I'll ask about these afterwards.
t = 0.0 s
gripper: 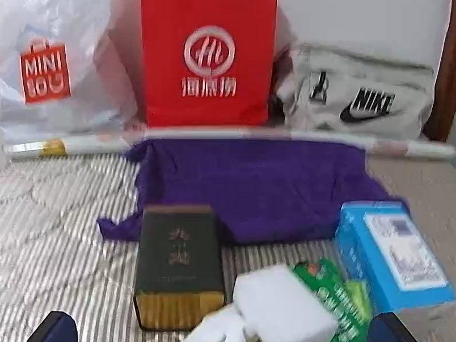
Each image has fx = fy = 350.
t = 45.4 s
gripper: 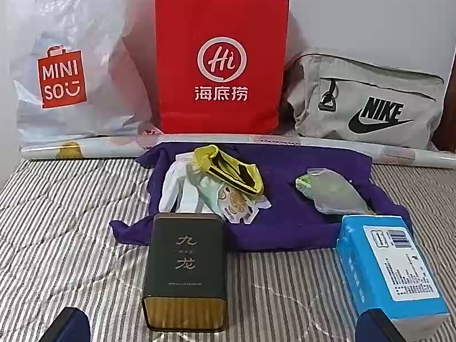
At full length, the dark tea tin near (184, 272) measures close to 131 mm.
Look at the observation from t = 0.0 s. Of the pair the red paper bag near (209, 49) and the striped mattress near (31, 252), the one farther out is the red paper bag.
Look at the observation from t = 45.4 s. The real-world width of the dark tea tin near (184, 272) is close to 79 mm.
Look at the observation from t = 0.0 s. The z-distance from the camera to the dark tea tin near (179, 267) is 306 mm.
